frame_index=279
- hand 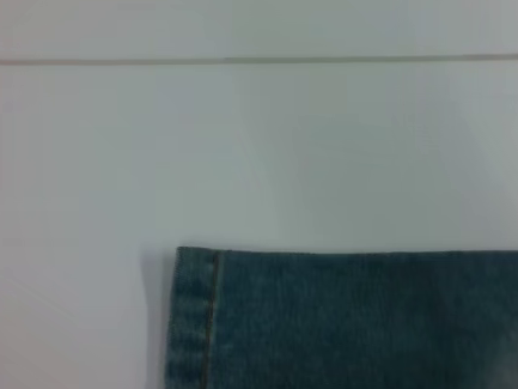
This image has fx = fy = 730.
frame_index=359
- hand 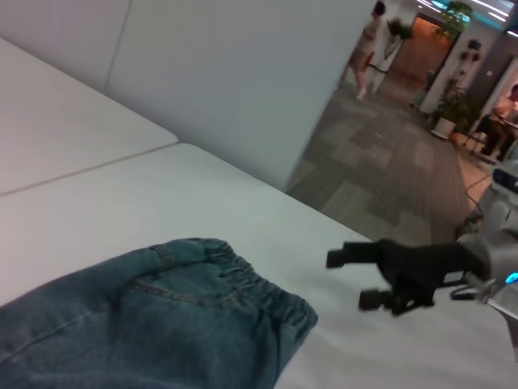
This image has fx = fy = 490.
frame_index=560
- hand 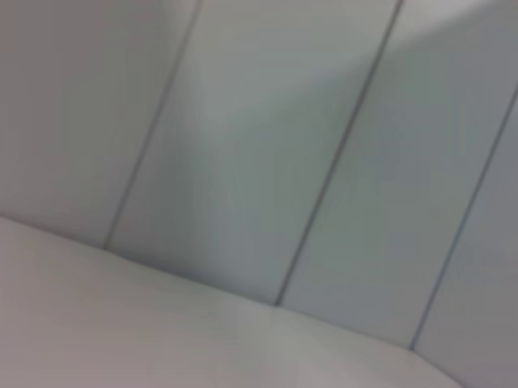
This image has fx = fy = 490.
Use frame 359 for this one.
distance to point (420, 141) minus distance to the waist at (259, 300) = 474.3 centimeters
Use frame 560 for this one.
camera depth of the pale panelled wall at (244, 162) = 93.1 centimeters
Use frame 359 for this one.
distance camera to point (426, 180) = 396.3 centimeters
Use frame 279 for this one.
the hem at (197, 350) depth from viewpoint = 28.7 centimeters
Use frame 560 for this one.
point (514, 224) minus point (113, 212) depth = 22.1 centimeters
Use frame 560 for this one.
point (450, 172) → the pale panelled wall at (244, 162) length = 47.0 centimeters
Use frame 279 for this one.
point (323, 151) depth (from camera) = 35.6 centimeters
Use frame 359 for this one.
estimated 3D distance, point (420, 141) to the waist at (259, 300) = 511.0 centimeters
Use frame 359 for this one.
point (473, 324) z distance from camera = 67.0 centimeters
